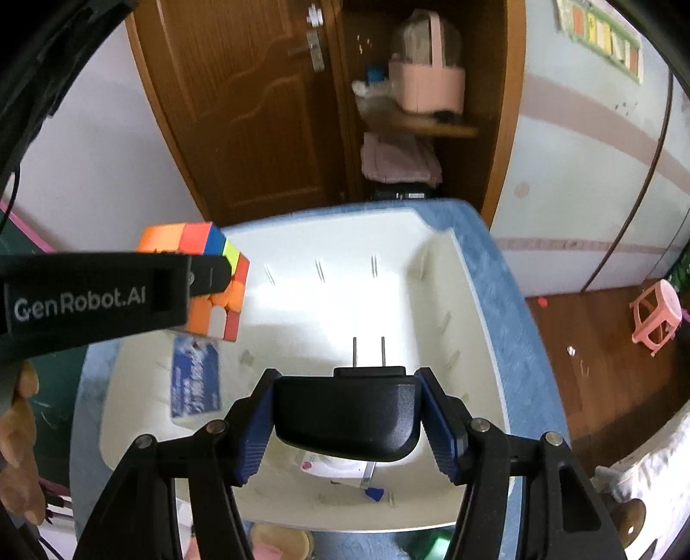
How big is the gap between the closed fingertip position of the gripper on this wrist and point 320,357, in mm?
126

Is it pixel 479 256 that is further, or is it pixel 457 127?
pixel 457 127

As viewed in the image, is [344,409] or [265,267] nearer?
[344,409]

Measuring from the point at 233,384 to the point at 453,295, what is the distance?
0.21 metres

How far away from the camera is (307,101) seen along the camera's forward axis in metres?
0.86

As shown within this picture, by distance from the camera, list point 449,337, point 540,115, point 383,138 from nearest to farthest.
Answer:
point 449,337
point 540,115
point 383,138

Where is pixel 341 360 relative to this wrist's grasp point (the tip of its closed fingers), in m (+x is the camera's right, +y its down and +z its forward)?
(-0.008, 0.016, 0.118)

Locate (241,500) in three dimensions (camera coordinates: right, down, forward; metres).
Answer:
(-0.080, 0.145, 0.146)

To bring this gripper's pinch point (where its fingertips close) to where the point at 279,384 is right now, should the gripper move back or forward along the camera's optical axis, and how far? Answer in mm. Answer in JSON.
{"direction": "back", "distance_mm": 29}

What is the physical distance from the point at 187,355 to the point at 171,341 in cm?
9.1

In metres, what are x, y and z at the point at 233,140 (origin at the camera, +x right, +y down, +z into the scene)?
(-0.530, -0.757, 0.971)

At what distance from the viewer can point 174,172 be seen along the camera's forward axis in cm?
99.4

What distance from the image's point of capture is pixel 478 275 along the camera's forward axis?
0.28 metres

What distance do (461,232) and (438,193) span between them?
0.64 meters

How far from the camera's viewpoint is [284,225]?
23.8 cm

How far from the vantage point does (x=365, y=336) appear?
0.847 ft

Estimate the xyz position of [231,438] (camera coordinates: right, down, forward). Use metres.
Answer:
(-0.036, 0.041, 0.068)

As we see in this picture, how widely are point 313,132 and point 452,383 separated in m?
1.16

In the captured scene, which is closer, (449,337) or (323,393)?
(323,393)

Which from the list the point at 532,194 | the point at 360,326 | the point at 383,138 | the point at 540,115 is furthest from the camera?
the point at 383,138

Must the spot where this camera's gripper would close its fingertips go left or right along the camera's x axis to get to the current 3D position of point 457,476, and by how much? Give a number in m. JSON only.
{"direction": "right", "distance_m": 0.029}

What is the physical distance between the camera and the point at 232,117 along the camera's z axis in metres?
0.88

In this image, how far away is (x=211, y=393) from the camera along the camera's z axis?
6.80 inches

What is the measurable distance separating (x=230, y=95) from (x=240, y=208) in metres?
0.64

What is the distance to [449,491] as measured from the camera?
159 mm

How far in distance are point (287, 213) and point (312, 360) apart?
1.26 m

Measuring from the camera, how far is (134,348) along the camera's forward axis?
197 mm
